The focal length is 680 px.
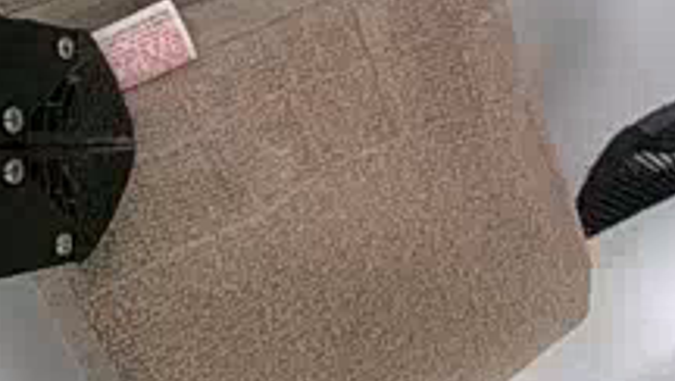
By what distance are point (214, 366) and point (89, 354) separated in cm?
3.7

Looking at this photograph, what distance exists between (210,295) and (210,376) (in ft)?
0.084

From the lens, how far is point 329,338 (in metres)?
0.234

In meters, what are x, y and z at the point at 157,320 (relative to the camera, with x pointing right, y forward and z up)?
(-0.053, 0.205, -0.038)

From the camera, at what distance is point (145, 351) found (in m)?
0.205

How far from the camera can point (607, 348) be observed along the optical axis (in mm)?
378

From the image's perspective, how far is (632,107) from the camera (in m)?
0.378

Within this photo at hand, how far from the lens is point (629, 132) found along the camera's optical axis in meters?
0.271

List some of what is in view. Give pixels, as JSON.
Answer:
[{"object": "small label", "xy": [148, 45]}]

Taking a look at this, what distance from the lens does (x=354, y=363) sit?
9.44 inches

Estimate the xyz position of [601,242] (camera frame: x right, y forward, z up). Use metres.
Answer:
(0.145, 0.369, -0.028)

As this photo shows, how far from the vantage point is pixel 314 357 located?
0.760 ft

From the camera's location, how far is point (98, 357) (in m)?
0.201

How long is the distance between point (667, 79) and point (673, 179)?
5.99 inches

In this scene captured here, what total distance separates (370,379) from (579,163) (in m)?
0.181
